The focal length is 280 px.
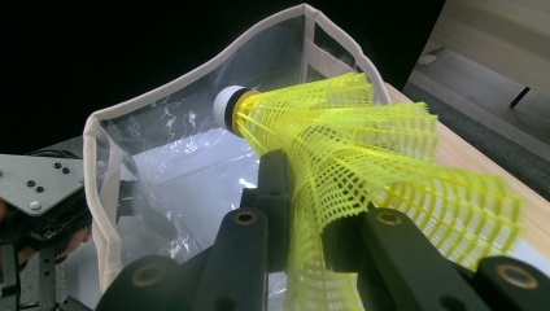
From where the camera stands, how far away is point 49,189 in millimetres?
210

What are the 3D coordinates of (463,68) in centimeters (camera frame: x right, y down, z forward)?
(116.2, -53.6, 172.0)

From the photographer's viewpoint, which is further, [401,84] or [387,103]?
[401,84]

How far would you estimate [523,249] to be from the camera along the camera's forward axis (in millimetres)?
325

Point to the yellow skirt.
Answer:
(363, 148)

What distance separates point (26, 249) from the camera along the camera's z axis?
22.5 centimetres

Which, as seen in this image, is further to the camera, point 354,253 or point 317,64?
point 317,64

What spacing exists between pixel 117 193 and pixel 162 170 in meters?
0.18

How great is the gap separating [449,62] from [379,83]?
1.93 m

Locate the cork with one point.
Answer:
[227, 106]

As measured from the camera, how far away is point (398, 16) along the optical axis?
1.02 m

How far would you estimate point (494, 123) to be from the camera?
140.1 centimetres

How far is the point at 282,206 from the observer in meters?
0.08

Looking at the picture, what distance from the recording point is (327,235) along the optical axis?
0.07 meters

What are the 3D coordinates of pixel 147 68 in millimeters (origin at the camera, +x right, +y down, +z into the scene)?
(-321, -220, 706)

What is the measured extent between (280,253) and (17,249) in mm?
254

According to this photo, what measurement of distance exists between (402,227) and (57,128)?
2.839 feet

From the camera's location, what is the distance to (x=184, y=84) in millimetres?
236

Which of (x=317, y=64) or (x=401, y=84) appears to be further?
(x=401, y=84)
